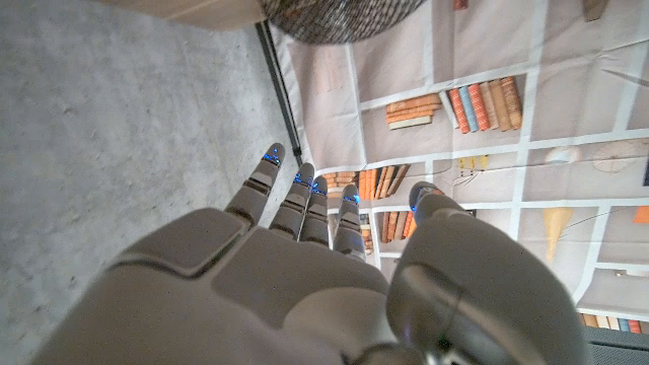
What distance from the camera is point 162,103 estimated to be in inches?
17.51

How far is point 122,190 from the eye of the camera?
37.7 cm

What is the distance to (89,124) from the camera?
0.340 metres

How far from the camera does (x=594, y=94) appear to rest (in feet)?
1.454

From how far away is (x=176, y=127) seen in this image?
47.1 cm

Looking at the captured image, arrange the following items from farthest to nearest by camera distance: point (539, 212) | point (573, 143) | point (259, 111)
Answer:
point (259, 111) > point (539, 212) > point (573, 143)

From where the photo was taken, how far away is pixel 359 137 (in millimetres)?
634

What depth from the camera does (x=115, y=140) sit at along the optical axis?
36.9cm

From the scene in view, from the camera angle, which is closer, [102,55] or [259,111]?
[102,55]

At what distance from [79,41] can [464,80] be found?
0.694 m

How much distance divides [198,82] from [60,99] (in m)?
0.250

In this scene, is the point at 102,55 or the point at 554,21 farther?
the point at 554,21

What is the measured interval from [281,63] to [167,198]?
0.424m

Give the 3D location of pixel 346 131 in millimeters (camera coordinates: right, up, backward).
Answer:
(50, 156, -640)

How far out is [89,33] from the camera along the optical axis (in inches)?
13.55

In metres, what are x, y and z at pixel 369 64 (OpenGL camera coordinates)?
(0.101, 0.286, -0.553)

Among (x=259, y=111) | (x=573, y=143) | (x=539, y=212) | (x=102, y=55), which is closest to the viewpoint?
(x=102, y=55)

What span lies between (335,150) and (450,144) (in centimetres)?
30.7

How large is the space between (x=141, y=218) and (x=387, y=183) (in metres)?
0.575

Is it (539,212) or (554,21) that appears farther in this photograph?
(539,212)

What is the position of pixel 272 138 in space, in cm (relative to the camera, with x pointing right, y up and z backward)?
(-20.0, 17.2, -80.2)

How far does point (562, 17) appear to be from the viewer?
41.8 cm

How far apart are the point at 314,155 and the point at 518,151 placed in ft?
1.694
